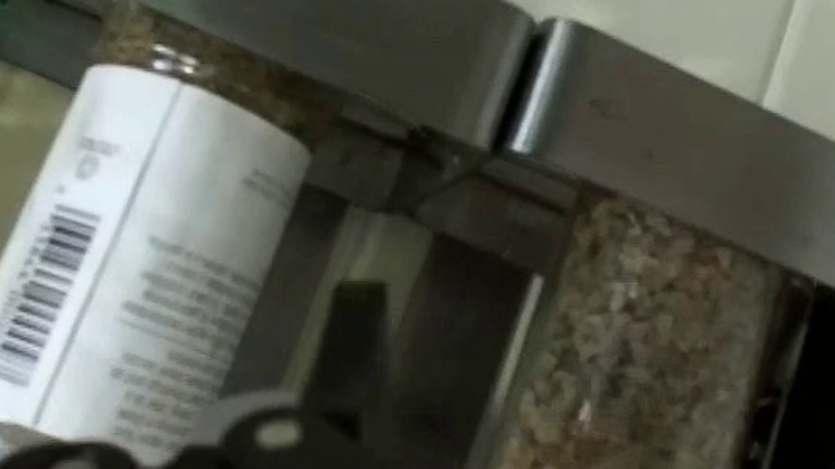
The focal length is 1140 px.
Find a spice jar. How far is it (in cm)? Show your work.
Pixel: (622, 429)
Endpoints: (526, 352), (744, 437)
Apparent size = sqrt((744 - 526)^2 + (437 - 352)^2) = 234 px
True size: about 4.0 cm
Distance = focal length * true size / apparent size = 1140 * 4.0 / 234 = 19.5 cm
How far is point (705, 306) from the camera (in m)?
0.19
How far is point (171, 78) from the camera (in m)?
0.18
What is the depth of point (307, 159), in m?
0.20
